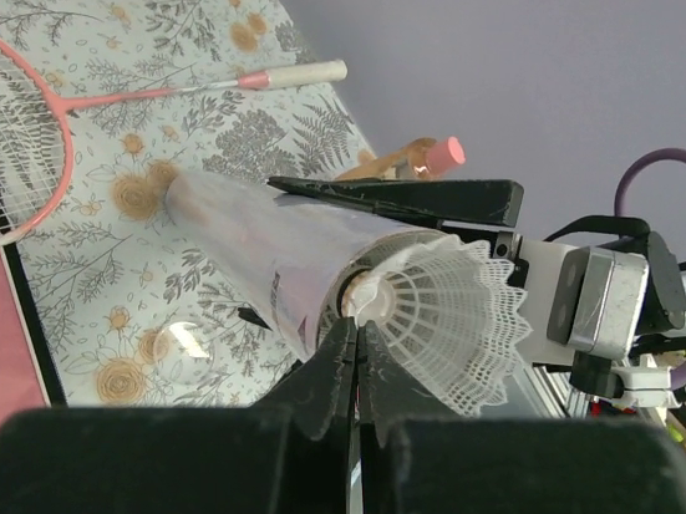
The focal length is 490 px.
Which of these two is further from the camera: pixel column 98, row 306, pixel column 369, row 199? Pixel column 98, row 306
Pixel column 79, row 259 is it farther from camera than pixel column 349, row 132? No
Between pixel column 369, row 199 and pixel column 349, row 132, what's the distance? Measure in centimeters. No need to be exact. Spell it out. Fifty-one centimetres
Is the separation between pixel column 533, row 218 and the camera under 50 centimetres? No
